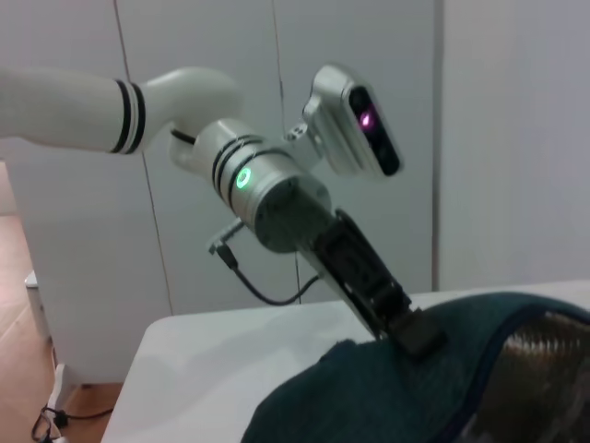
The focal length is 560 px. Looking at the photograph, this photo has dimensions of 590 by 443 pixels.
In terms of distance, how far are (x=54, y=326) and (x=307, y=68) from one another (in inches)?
41.70

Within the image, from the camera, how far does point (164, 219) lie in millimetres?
1462

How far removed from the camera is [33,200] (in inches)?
57.89

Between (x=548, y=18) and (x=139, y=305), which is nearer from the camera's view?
(x=548, y=18)

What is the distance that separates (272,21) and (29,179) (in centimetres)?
74.9

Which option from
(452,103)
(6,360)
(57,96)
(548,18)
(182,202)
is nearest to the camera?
(57,96)

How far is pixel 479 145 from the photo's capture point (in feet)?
3.352

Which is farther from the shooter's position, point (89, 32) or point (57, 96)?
point (89, 32)

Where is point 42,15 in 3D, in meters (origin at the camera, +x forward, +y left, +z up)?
(1.213, 0.556, 0.449)

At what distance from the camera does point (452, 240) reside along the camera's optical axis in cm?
127.1

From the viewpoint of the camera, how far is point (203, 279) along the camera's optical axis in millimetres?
1537

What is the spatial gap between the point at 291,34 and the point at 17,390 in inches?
56.60

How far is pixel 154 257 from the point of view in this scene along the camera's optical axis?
1520 mm

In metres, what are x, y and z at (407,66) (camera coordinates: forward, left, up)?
(1.220, -0.233, 0.341)

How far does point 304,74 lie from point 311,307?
0.695m

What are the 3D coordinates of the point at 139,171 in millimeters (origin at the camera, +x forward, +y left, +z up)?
(1404, 404, 132)

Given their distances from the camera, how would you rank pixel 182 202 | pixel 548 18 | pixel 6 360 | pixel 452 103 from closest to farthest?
1. pixel 548 18
2. pixel 452 103
3. pixel 182 202
4. pixel 6 360

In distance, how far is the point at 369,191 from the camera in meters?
1.353

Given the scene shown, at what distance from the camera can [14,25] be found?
4.021ft

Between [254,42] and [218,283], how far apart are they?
65.6 cm

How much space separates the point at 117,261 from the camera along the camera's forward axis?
1.535 metres

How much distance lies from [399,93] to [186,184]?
566mm

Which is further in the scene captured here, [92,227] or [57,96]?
[92,227]
